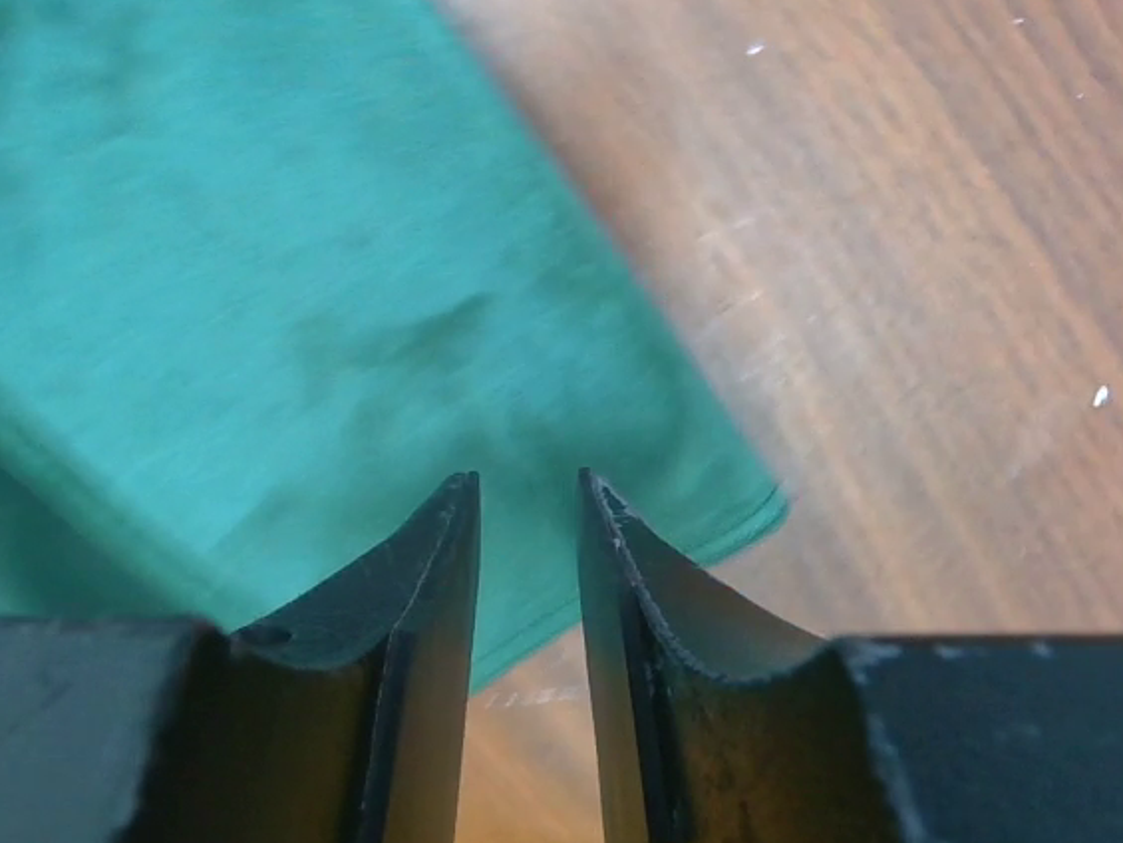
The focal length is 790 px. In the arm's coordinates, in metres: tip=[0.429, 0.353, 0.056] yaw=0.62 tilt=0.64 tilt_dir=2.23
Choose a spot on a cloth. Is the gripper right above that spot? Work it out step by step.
Cloth: at (241, 269)
Where the gripper would land: (531, 432)
Gap right in the image ≈ -0.067 m
Gap up in the image ≈ 0.038 m
Image right, in the arm's axes = (cos(yaw), sin(yaw)) = (cos(0.62), sin(0.62)) = (0.814, 0.581)
Image up, in the arm's axes = (-sin(yaw), cos(yaw)) = (-0.581, 0.814)
Move = gap right × image right + gap up × image up = -0.067 × (0.814, 0.581) + 0.038 × (-0.581, 0.814) = (-0.077, -0.008) m
Goal = tip + move = (0.429, 0.353) + (-0.077, -0.008) = (0.352, 0.345) m
Distance to move = √((-0.077)² + (-0.008)²) = 0.077 m
Lined up (within 0.02 m)? 0.077 ≥ 0.02, so no
